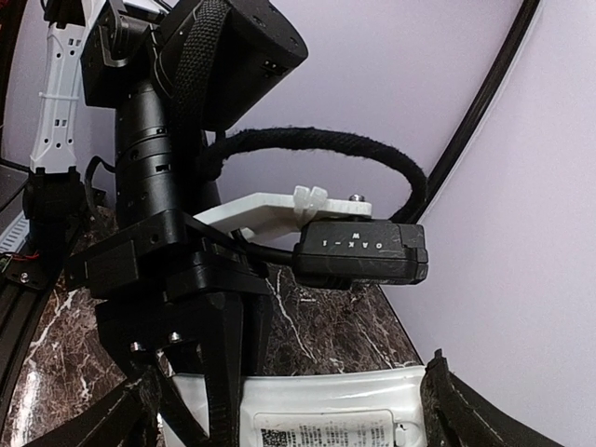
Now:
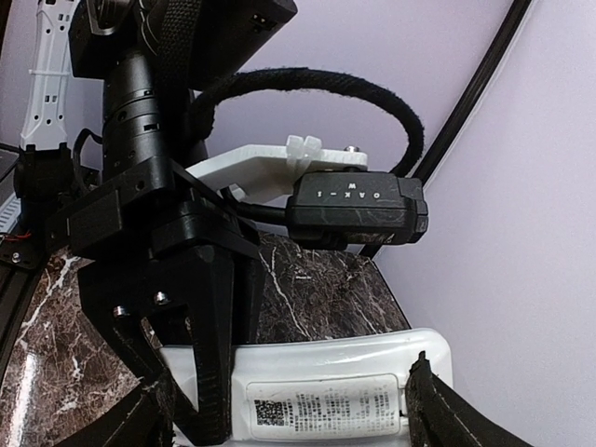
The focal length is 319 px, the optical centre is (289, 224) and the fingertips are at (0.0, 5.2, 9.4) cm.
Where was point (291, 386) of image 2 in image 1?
[295, 418]
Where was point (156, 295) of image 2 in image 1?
[171, 335]
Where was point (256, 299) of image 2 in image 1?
[264, 332]
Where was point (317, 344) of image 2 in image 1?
[320, 378]
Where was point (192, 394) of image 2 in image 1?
[203, 421]
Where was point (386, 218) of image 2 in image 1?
[387, 268]
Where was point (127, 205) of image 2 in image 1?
[142, 256]
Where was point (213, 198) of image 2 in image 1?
[224, 242]
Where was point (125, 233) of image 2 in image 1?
[141, 280]
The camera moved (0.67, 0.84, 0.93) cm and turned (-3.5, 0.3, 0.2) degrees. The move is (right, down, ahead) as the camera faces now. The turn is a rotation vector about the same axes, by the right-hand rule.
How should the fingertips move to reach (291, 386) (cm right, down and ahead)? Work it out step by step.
Match in image 1: (295, 418)
Lens distortion: too large to triangulate
Estimated depth ≈ 10.4 cm
Right of the camera ≈ 0.1 cm
Down from the camera ≈ 5.8 cm
Offset = (right, down, depth) - fingertips = (0.1, 5.8, 10.4) - (0.0, 5.2, 9.4) = (0.1, 0.6, 1.0) cm
Between the fingers? maybe
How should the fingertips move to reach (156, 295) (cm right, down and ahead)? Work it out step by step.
Match in image 1: (171, 335)
Lens distortion: large, but it mostly cancels out here
With the camera's turn undone = (171, 335) rotated by (3.5, -0.3, -0.2) degrees = (172, 314)
Shift in y = 314 - 295 = 19 px
Pixels from centre = 314 - 224 = 90 px
Depth = (focal length * move down - pixels from centre * move ahead) / shift = (319 * 0.84 - 90 * 0.93) / 19 = (267.96 - 83.7) / 19 = 184.26 / 19 = 9.7 cm
Right of the camera ≈ -4.3 cm
Down from the camera ≈ 2.3 cm
Offset = (right, down, depth) - fingertips = (-4.3, 2.3, 9.7) - (0.0, 5.2, 9.4) = (-4.3, -2.9, 0.3) cm
Between the fingers? no
